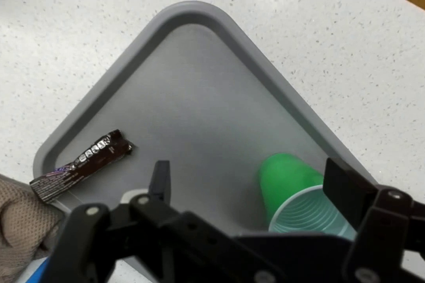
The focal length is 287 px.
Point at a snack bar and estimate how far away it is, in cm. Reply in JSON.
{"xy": [86, 164], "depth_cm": 32.4}
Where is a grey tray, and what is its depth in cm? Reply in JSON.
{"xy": [191, 102], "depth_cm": 33.1}
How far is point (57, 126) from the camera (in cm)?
34.4
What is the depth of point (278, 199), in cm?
25.5
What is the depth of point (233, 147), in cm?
34.7
